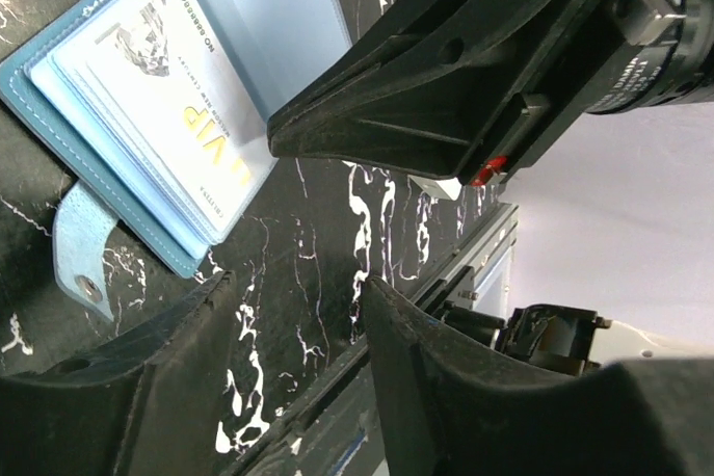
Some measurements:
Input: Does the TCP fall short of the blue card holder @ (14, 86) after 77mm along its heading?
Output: No.
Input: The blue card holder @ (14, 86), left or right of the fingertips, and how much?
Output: 83mm left.
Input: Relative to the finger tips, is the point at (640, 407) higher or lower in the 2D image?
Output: Lower.
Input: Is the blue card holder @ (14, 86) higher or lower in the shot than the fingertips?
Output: Higher.
